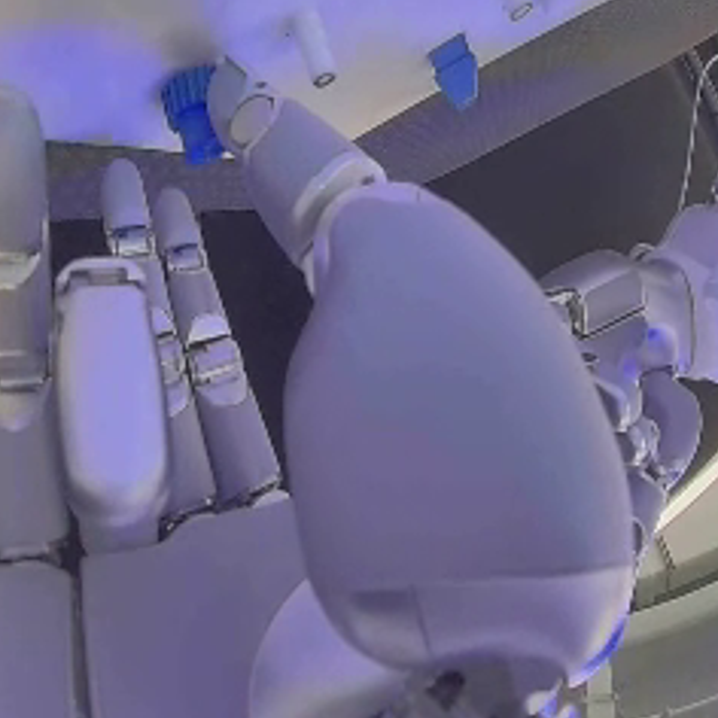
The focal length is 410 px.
How far does the camera sit from the point at (533, 89)?
It's roughly 31.9 cm from the lens.
quick check: the point at (512, 83) or the point at (263, 47) closer to cam?
The point at (263, 47), by the look of it.
I want to know how far the point at (348, 28) is from the camera.
I'd say 12.0 cm.
The point at (533, 89) to the point at (263, 47), how far?
Looks like 30.4 cm.
